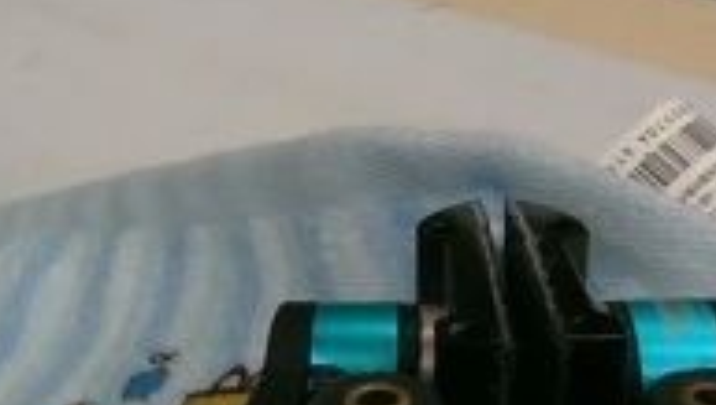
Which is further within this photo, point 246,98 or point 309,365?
point 246,98

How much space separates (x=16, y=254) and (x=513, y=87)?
0.16 metres

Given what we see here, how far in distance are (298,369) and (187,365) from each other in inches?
4.92

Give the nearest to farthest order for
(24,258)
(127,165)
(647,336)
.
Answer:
(647,336) → (24,258) → (127,165)

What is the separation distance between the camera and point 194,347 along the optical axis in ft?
0.67

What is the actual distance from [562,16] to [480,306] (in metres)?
0.24

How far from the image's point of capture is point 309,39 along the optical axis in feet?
0.96

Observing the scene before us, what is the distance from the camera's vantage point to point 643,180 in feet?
0.75

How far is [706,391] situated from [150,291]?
17.4cm

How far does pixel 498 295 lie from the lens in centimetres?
9.0

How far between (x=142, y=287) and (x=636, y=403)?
16.5cm

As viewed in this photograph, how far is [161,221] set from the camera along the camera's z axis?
0.766 feet

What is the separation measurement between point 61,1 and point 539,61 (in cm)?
18.9

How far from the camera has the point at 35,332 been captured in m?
0.21

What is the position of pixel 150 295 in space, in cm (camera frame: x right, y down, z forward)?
(-5.5, 2.5, 21.8)

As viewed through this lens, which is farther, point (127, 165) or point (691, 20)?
point (691, 20)

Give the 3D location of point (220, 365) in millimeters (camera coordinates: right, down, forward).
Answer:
(-33, 40, 197)

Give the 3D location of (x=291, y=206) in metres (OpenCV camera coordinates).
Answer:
(-0.018, 0.001, 0.221)

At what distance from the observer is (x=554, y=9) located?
30.5 cm

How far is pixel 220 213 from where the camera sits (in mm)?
229

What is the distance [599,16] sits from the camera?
29.9 centimetres

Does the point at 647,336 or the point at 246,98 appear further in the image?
the point at 246,98

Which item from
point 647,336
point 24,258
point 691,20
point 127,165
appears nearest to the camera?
point 647,336
